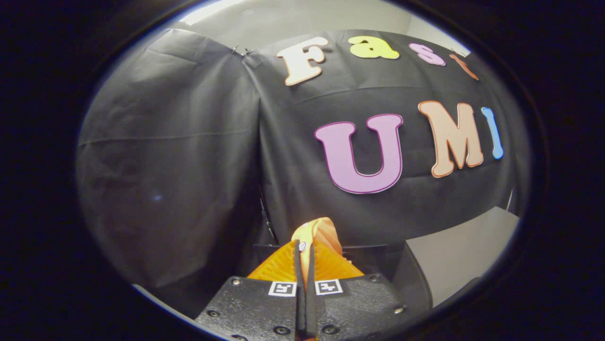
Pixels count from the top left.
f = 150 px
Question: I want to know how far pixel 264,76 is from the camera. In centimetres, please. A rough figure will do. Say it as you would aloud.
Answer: fifty-five centimetres

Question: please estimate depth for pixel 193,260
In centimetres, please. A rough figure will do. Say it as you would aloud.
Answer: twenty-three centimetres

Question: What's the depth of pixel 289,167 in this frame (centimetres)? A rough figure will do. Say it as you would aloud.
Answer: fifty-nine centimetres

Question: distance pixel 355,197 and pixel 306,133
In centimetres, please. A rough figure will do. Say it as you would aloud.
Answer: thirty-two centimetres

